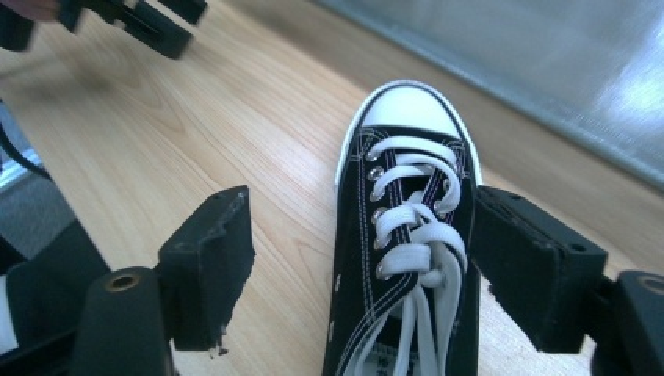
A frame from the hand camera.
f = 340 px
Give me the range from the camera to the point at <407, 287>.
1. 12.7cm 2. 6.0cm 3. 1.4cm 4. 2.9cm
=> 1. 12.7cm
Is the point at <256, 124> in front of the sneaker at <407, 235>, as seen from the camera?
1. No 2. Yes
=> 1. No
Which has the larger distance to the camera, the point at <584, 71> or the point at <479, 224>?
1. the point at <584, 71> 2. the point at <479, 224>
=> 1. the point at <584, 71>
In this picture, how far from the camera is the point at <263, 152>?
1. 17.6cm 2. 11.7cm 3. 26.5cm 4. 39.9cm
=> 3. 26.5cm
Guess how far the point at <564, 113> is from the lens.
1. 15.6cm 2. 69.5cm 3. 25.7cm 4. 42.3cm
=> 3. 25.7cm
